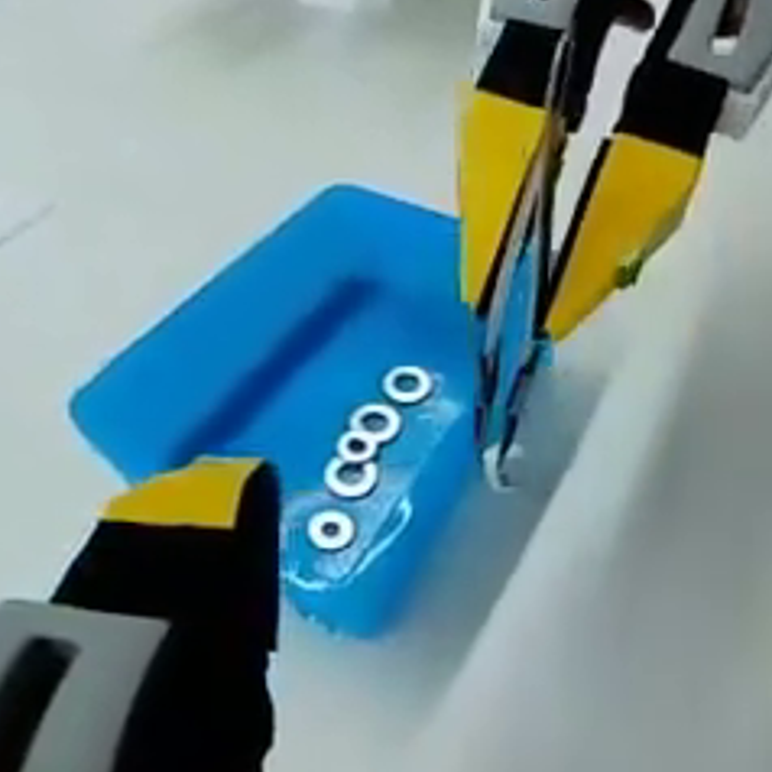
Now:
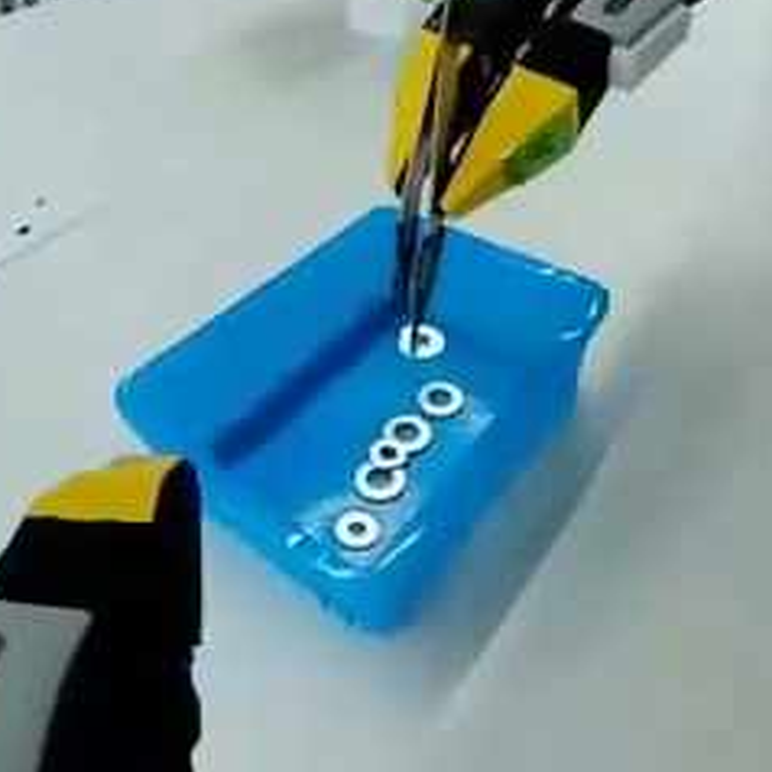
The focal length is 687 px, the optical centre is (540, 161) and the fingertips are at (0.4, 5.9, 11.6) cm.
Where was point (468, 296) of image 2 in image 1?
[426, 270]
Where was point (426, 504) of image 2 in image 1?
[402, 500]
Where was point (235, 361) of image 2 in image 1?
[195, 356]
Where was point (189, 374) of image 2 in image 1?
[150, 373]
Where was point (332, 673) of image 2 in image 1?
[315, 680]
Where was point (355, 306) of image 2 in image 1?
[314, 290]
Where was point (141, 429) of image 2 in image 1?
[94, 435]
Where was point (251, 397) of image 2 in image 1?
[214, 393]
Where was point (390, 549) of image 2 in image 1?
[368, 550]
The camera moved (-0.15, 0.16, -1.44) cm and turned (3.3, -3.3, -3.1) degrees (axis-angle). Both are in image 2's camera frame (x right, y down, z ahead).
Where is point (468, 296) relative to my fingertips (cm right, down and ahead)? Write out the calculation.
Match in image 1: (426, 270)
Lens distortion: too large to triangulate
Depth ≈ 31.5 cm
Right of the camera = (x - centre x) * depth / focal length = (468 - 540) * 31.5 / 687 = -3.3 cm
Down from the camera = (y - centre y) * depth / focal length = (296 - 161) * 31.5 / 687 = 6.2 cm
From the fingertips = (right, down, depth) - fingertips = (-3.3, 6.2, 31.5) - (0.4, 5.9, 11.6) = (-3.7, 0.3, 19.9) cm
Between the fingers? no
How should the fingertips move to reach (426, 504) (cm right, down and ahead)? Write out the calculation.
Match in image 1: (402, 500)
Lens distortion: noticeable, but triangulation still works here
Without the rotation = (402, 500) rotated by (-3.3, 3.3, 3.1) degrees = (420, 540)
Parallax in y = 540 - 504 = 36 px
Pixels from centre = 540 - 161 = 379 px
Depth = (focal length * move down - pixels from centre * move ahead) / parallax = (687 * 0.16 - 379 * (-1.44)) / 36 = (109.92 - (-545.76)) / 36 = 655.68 / 36 = 18.2 cm
Right of the camera ≈ -3.3 cm
Down from the camera ≈ 10.1 cm
From the fingertips = (right, down, depth) - fingertips = (-3.3, 10.1, 18.2) - (0.4, 5.9, 11.6) = (-3.7, 4.2, 6.6) cm
Between the fingers? no
